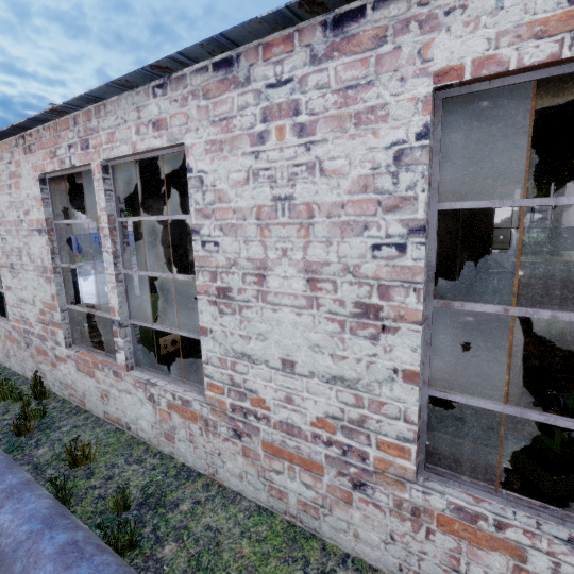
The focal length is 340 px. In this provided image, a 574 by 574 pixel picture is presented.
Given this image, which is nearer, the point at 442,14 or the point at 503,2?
the point at 503,2

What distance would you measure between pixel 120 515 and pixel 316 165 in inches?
178

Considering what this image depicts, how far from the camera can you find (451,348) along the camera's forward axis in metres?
8.50

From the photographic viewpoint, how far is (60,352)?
21.3 ft

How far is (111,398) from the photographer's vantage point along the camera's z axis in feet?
18.8

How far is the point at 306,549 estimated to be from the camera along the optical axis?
3.63 meters

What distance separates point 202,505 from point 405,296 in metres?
3.56

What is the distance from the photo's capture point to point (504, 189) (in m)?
20.6

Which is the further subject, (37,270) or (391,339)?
(37,270)

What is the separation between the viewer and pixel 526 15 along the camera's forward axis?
2.05 metres

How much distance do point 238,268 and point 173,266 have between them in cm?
579

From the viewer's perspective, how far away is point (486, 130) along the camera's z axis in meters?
5.47

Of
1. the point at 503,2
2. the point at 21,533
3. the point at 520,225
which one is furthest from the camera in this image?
the point at 520,225

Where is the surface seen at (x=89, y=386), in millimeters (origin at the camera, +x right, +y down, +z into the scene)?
(-3552, 1780, 6064)

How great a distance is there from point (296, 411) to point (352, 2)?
144 inches

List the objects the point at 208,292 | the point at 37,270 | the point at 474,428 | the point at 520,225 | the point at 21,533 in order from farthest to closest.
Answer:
the point at 520,225 → the point at 37,270 → the point at 474,428 → the point at 208,292 → the point at 21,533

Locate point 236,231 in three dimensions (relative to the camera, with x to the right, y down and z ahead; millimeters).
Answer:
(-539, -594, 3572)

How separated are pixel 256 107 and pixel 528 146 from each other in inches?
253

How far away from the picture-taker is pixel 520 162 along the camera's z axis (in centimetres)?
909

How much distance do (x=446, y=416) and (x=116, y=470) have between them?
5068 millimetres

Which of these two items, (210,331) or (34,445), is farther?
(34,445)

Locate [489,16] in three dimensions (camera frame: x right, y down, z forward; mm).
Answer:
(1275, -1709, 2142)

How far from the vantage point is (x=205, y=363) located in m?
4.24
